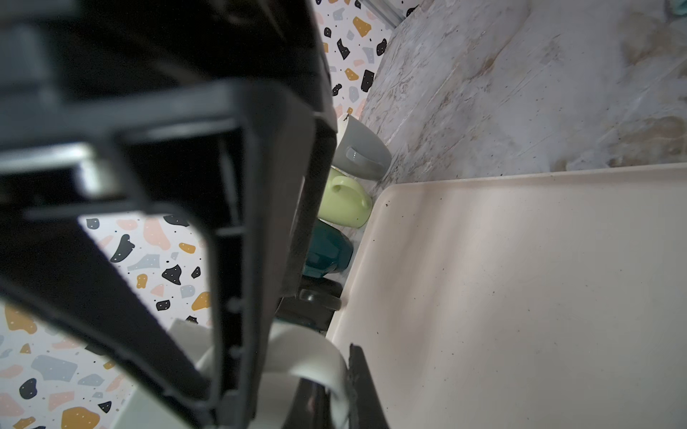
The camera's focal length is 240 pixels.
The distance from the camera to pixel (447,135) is 31.5 centimetres.
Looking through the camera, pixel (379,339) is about 28.9 centimetres away.
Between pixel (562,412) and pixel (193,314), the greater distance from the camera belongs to pixel (193,314).
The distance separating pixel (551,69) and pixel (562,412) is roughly 25.9 centimetres.
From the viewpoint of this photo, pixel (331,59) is 63.4 centimetres away.
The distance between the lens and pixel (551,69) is 22.2 centimetres.
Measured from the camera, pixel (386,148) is 41.1 centimetres away.
